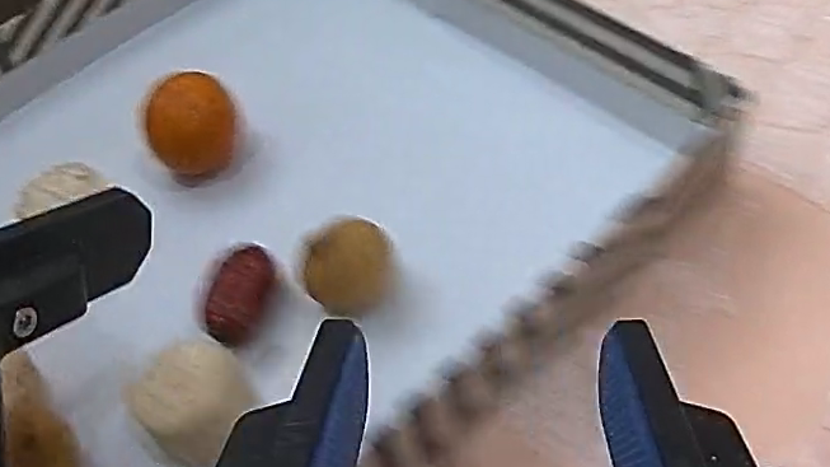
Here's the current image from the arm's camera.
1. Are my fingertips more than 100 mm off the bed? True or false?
False.
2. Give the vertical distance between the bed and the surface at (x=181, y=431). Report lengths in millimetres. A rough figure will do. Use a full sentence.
The surface at (x=181, y=431) is 20 mm above the bed.
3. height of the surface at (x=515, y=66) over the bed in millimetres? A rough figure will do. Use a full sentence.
The surface at (x=515, y=66) is 0 mm above the bed.
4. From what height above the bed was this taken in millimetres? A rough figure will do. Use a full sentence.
The camera is 178 mm above the bed.
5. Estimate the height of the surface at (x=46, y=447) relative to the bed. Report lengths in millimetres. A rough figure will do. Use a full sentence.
Relative to the bed, the height of the surface at (x=46, y=447) is 20 mm.
